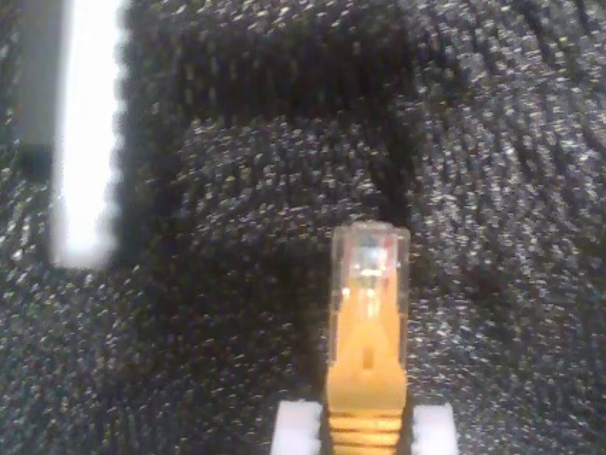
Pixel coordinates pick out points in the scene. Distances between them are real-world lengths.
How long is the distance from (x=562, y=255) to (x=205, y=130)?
0.659 ft

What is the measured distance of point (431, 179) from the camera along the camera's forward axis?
1.509 ft

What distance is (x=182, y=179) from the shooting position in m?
0.461

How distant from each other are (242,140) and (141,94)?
5.9cm

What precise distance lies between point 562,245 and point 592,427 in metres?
0.095

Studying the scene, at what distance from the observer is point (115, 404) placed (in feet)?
1.431

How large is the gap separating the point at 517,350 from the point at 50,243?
0.244 meters

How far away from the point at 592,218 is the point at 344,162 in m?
0.136

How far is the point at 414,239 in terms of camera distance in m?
0.452

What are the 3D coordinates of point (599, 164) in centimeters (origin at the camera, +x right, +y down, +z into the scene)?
(16.1, -3.5, 46.2)

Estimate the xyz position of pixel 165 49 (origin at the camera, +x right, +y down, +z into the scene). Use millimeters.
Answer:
(-73, -96, 476)

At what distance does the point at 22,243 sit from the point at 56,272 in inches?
0.90

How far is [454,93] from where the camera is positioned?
0.470 metres

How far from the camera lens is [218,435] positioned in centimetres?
43.1

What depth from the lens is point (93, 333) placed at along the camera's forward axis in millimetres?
444

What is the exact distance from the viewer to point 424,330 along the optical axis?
1.446 feet

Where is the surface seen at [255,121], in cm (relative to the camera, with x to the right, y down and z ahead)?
(-2.5, -5.7, 46.7)

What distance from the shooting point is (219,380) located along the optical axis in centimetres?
43.8
